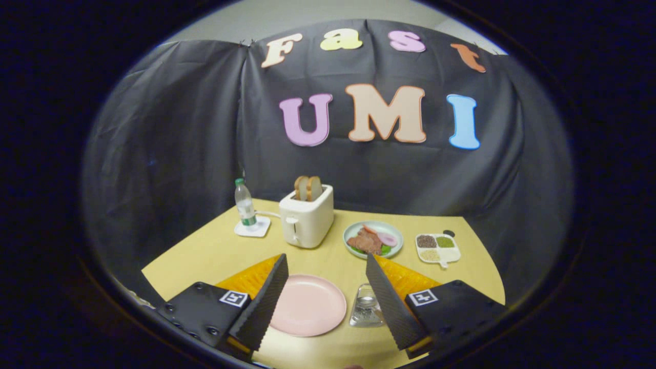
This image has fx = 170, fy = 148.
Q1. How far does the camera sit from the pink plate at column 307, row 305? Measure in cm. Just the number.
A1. 30

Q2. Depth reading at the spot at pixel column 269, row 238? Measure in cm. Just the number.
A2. 56

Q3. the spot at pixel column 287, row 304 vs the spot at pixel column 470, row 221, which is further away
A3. spot at pixel column 470, row 221

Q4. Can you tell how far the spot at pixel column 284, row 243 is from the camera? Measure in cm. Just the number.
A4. 53

